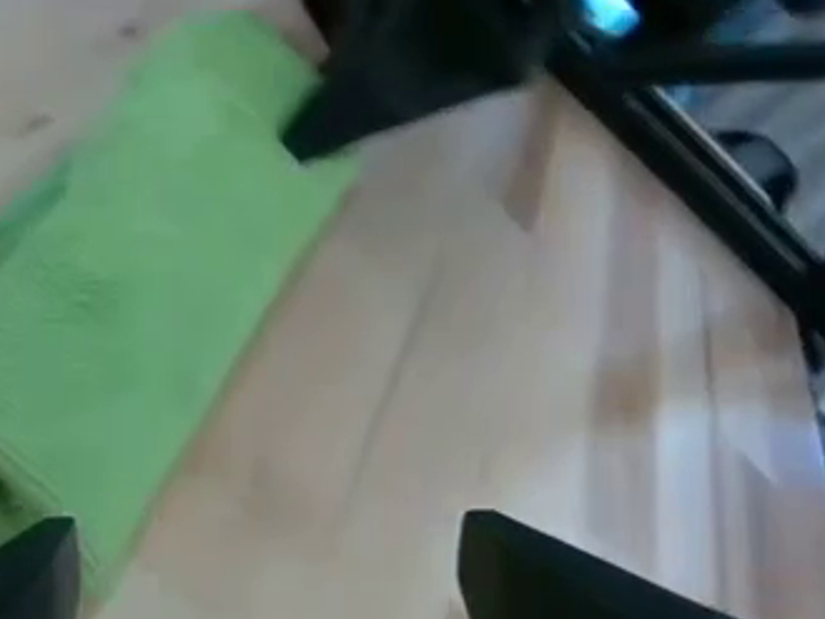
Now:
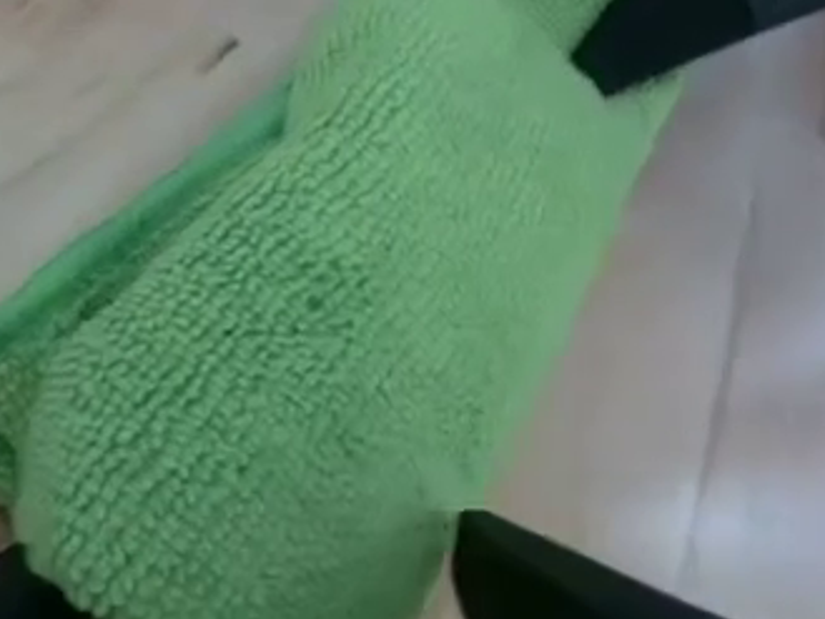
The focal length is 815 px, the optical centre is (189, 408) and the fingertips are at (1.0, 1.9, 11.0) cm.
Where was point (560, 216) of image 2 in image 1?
[255, 249]
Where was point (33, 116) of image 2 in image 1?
out of view
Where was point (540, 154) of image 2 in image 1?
[239, 208]
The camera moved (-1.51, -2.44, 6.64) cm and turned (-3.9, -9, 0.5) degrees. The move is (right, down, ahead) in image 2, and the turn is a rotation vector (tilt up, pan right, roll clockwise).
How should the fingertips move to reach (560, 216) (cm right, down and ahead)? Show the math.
Match in image 1: (255, 249)
Lens distortion: small
Without the rotation = (255, 249) rotated by (3.9, 9, -0.5) degrees = (387, 184)
Parallax in x = 387 - 560 = -173 px
Pixels from centre = 387 - 189 = 198 px
Depth = (focal length * move right - pixels from centre * move ahead) / parallax = (815 * (-1.51) - 198 * 6.64) / (-173) = (-1230.65 - 1314.72) / (-173) = -2545.37 / (-173) = 14.7 cm
Right of the camera = (x - centre x) * depth / focal length = (560 - 189) * 14.7 / 815 = 6.7 cm
Down from the camera = (y - centre y) * depth / focal length = (216 - 408) * 14.7 / 815 = -3.5 cm
Offset = (right, down, depth) - fingertips = (6.7, -3.5, 14.7) - (1.0, 1.9, 11.0) = (5.7, -5.4, 3.7) cm
Is that point where the fingertips would close? no
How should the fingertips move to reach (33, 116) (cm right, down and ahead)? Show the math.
Match in image 1: out of view, so can't triangulate
Depth: about 13.9 cm
Right of the camera = (x - centre x) * depth / focal length = (33 - 189) * 13.9 / 815 = -2.7 cm
Down from the camera = (y - centre y) * depth / focal length = (116 - 408) * 13.9 / 815 = -5.0 cm
Offset = (right, down, depth) - fingertips = (-2.7, -5.0, 13.9) - (1.0, 1.9, 11.0) = (-3.7, -6.9, 2.9) cm
Is that point where the fingertips would close? no
